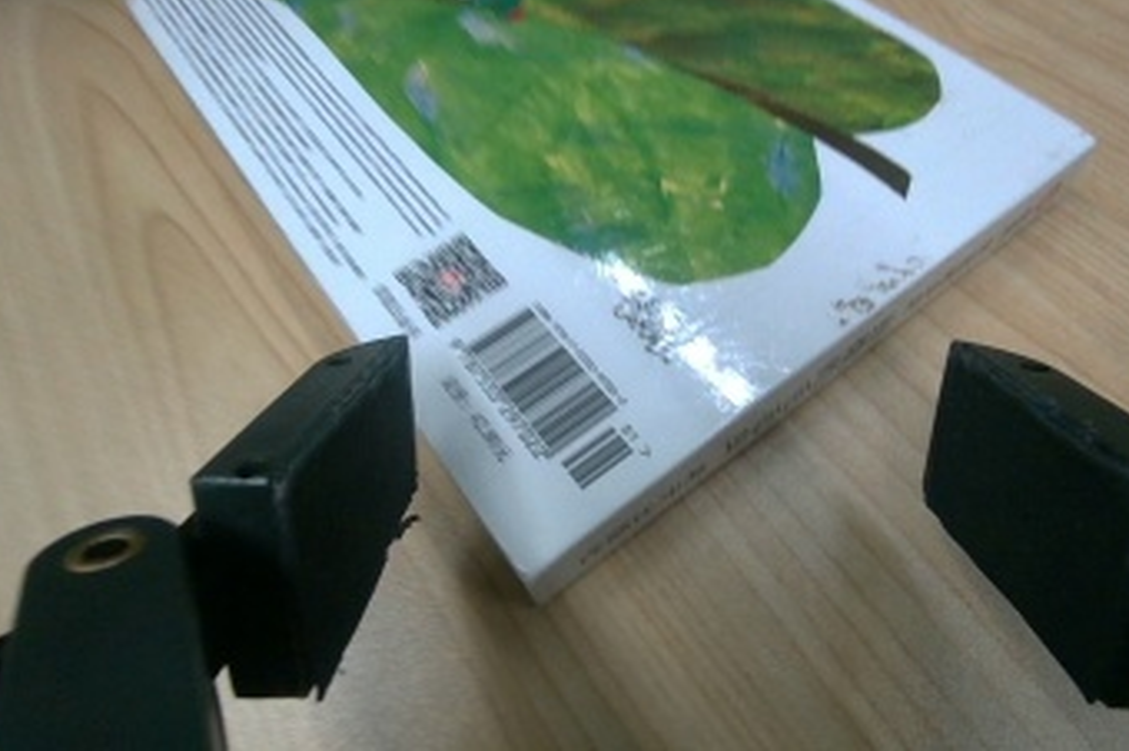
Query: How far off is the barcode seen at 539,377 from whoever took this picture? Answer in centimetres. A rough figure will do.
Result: 11 centimetres
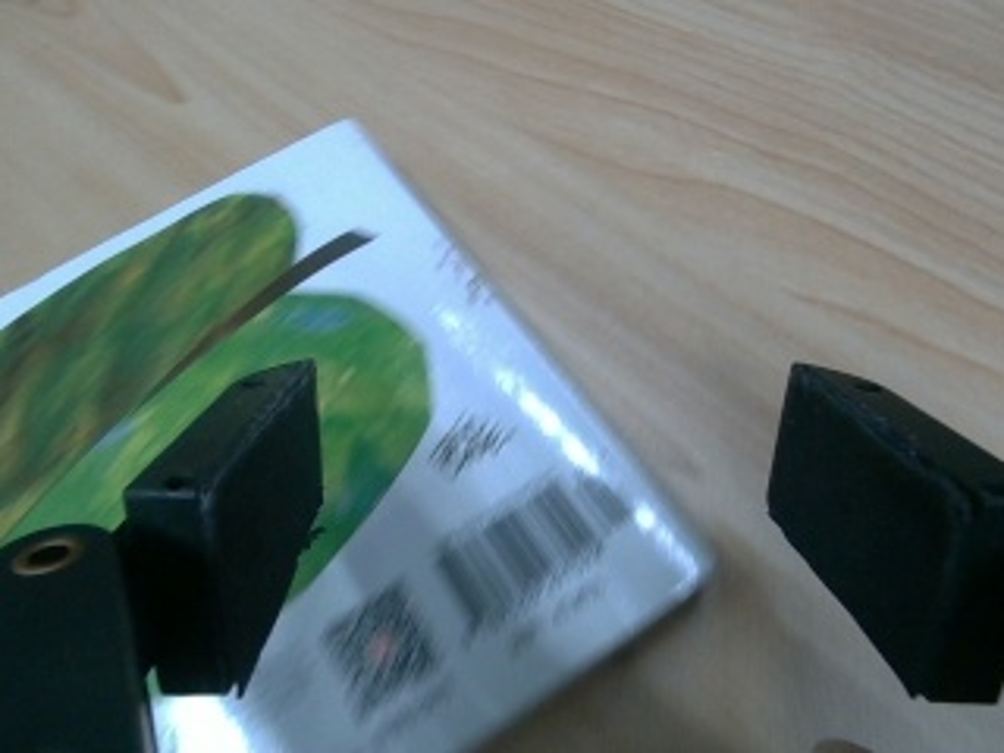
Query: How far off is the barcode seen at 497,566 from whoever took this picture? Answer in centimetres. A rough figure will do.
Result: 12 centimetres
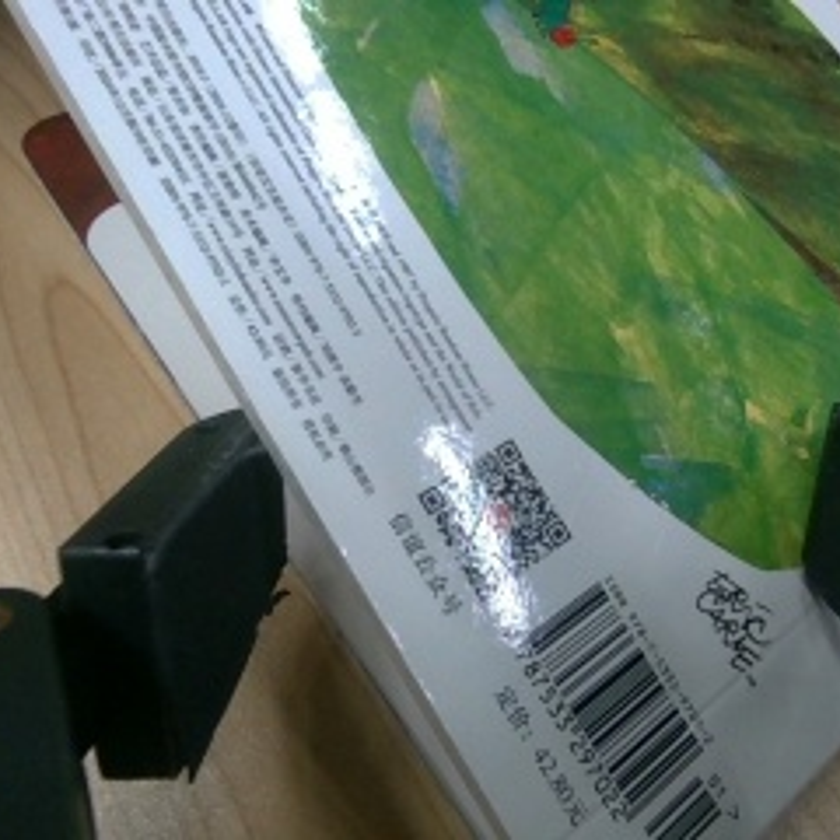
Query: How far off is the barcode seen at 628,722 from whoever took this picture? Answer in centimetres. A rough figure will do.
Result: 9 centimetres
